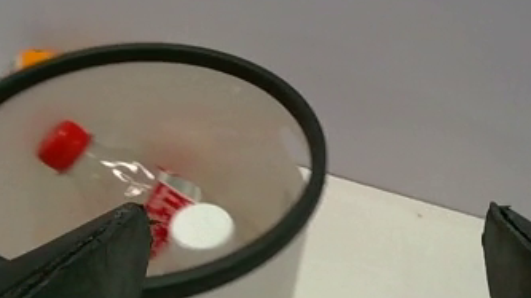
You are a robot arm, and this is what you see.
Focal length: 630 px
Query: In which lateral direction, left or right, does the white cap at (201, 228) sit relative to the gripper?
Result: Left.
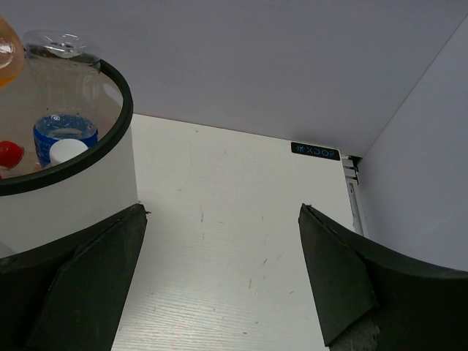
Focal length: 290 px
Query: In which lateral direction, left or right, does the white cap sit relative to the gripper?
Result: Left.
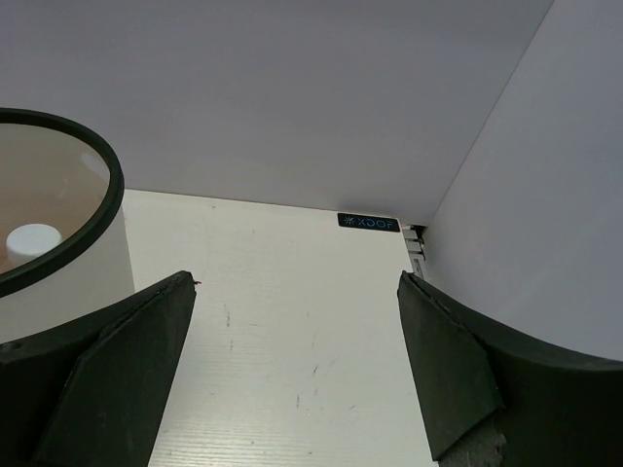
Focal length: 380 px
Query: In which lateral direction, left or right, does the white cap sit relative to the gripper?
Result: Left.
